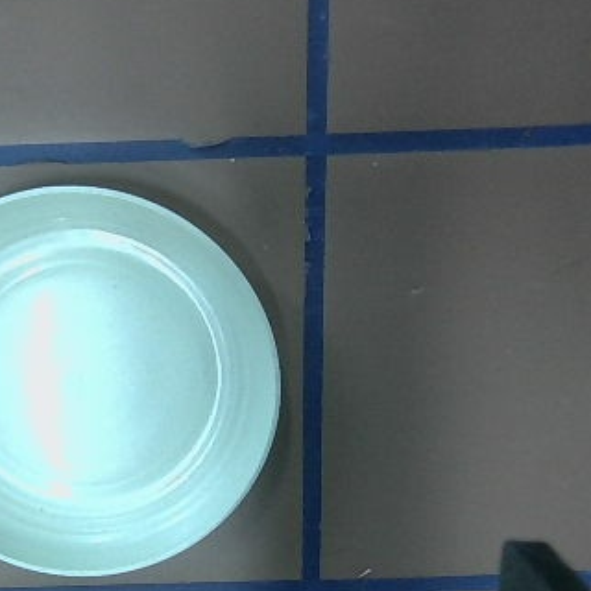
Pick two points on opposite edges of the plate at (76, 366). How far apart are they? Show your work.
Real size ≈ 19.6 cm
Edge pixels: (77, 187), (77, 575)
Size in pixels = 575 - 187 = 388 px
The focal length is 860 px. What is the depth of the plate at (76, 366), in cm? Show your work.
Depth = focal length × real size / size in pixels = 860 × 19.6 / 388 = 43.4 cm
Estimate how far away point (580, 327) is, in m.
0.435
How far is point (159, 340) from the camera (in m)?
0.433
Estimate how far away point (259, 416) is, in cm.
42.8
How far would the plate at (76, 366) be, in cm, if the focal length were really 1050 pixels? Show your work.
Depth = focal length × real size / size in pixels = 1050 × 19.6 / 388 = 53.0 cm
